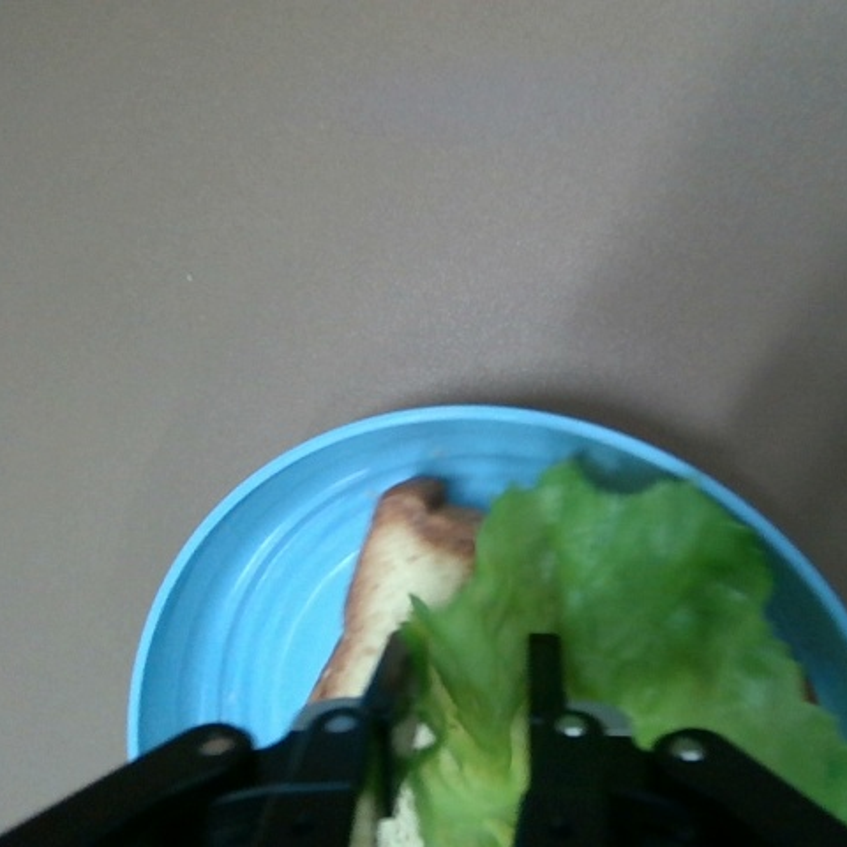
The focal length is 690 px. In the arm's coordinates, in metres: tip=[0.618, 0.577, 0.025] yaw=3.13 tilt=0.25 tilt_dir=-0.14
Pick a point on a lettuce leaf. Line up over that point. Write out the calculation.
Lettuce leaf: at (650, 581)
Spot straight below the gripper: (478, 674)
Gap right in the image ≈ 0.042 m
Gap up in the image ≈ 0.028 m
Image right, in the arm's axes = (cos(yaw), sin(yaw)) = (cos(3.13), sin(3.13)) = (-1.000, 0.012)
Image up, in the arm's axes = (-sin(yaw), cos(yaw)) = (-0.012, -1.000)
Move = gap right × image right + gap up × image up = 0.042 × (-1.000, 0.012) + 0.028 × (-0.012, -1.000) = (-0.042, -0.027) m
Goal = tip + move = (0.618, 0.577) + (-0.042, -0.027) = (0.576, 0.550) m
Distance to move = √((-0.042)² + (-0.027)²) = 0.050 m
Lined up already (within 0.02 m)? 0.050 ≥ 0.02, so no
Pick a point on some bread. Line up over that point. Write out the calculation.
Bread: at (419, 547)
Spot straight below the gripper: (478, 674)
Gap right in the image ≈ -0.012 m
Gap up in the image ≈ 0.031 m
Image right, in the arm's axes = (cos(yaw), sin(yaw)) = (cos(3.13), sin(3.13)) = (-1.000, 0.012)
Image up, in the arm's axes = (-sin(yaw), cos(yaw)) = (-0.012, -1.000)
Move = gap right × image right + gap up × image up = -0.012 × (-1.000, 0.012) + 0.031 × (-0.012, -1.000) = (0.012, -0.031) m
Goal = tip + move = (0.618, 0.577) + (0.012, -0.031) = (0.630, 0.546) m
Distance to move = √(0.012² + (-0.031)²) = 0.033 m
Lined up already (within 0.02 m)? 0.033 ≥ 0.02, so no
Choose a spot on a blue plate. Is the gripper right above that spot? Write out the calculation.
Blue plate: at (242, 630)
Spot straight below the gripper: (478, 674)
Gap right in the image ≈ -0.084 m
Gap up in the image ≈ -0.006 m, after correcting for the viewing angle (in raw pixels, the point is above the landing spot)
Image right, in the arm's axes = (cos(yaw), sin(yaw)) = (cos(3.13), sin(3.13)) = (-1.000, 0.012)
Image up, in the arm's axes = (-sin(yaw), cos(yaw)) = (-0.012, -1.000)
Move = gap right × image right + gap up × image up = -0.084 × (-1.000, 0.012) + (-0.006) × (-0.012, -1.000) = (0.084, 0.005) m
Goal = tip + move = (0.618, 0.577) + (0.084, 0.005) = (0.702, 0.582) m
Distance to move = √(0.084² + 0.005²) = 0.084 m
Lined up (within 0.02 m)? 0.084 ≥ 0.02, so no
